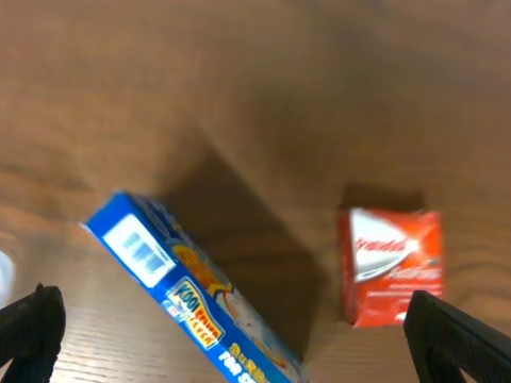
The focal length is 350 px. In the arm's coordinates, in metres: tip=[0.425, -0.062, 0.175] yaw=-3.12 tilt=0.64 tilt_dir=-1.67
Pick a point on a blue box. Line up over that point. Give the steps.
Blue box: pixel (138, 232)
Spot straight below the gripper: (218, 289)
Gap right in the image ≈ -0.041 m
Gap up in the image ≈ 0.030 m
Image right, in the arm's axes = (cos(yaw), sin(yaw)) = (cos(-3.12), sin(-3.12)) = (-1.000, -0.022)
Image up, in the arm's axes = (-sin(yaw), cos(yaw)) = (0.022, -1.000)
Move = gap right × image right + gap up × image up = -0.041 × (-1.000, -0.022) + 0.030 × (0.022, -1.000) = (0.042, -0.029) m
Target = tip + move = (0.425, -0.062) + (0.042, -0.029) = (0.467, -0.091) m
Length of the move = √(0.042² + (-0.029)²) = 0.051 m
Lined up already (within 0.02 m)? 0.051 ≥ 0.02, so no
